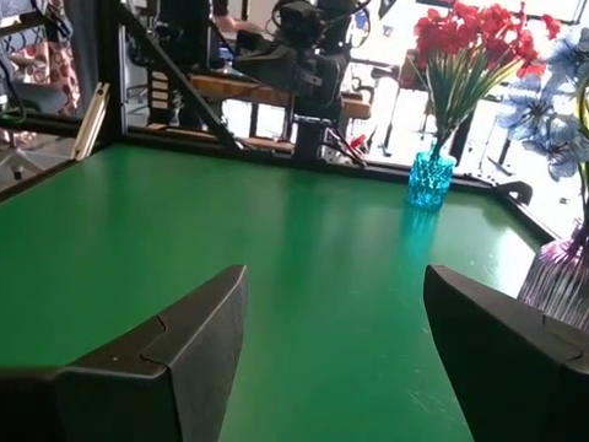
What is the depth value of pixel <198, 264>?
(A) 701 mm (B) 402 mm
(B) 402 mm

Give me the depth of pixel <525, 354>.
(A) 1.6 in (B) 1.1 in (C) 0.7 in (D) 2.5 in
(D) 2.5 in

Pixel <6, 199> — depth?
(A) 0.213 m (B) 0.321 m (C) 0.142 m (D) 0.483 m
(D) 0.483 m

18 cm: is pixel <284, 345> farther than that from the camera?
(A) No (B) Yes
(B) Yes

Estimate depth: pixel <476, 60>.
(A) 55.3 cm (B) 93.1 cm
(A) 55.3 cm

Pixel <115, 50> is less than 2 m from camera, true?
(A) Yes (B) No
(A) Yes

